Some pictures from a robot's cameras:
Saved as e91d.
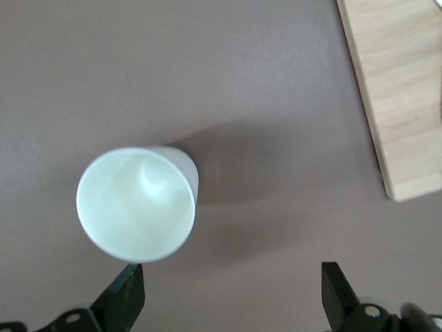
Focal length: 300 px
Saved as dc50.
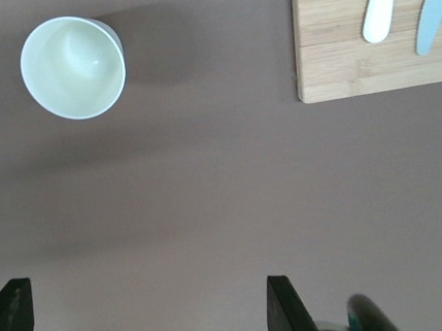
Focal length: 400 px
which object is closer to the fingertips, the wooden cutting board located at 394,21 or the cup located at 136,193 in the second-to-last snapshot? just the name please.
The cup.
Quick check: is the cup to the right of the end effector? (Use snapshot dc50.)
No.
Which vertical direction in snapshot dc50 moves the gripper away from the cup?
Down.
